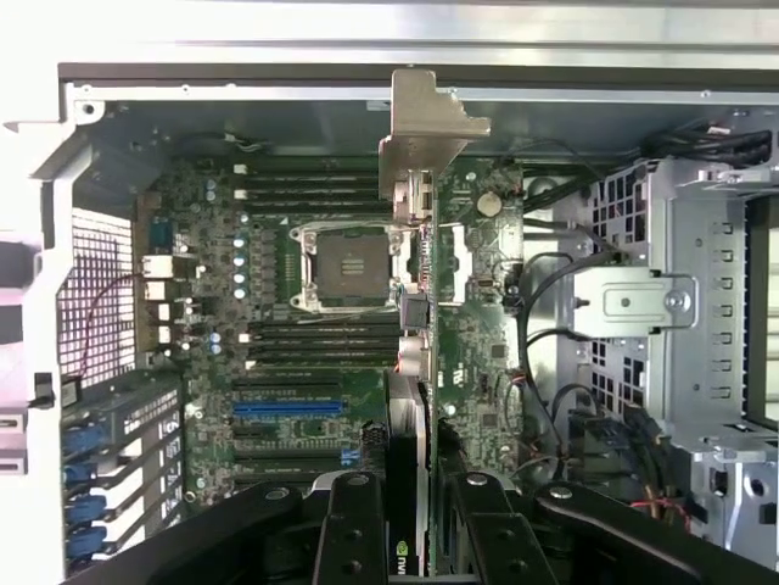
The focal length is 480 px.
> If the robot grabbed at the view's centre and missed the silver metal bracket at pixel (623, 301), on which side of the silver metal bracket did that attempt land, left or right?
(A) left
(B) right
A
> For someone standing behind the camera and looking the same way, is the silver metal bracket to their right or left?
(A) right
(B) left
A
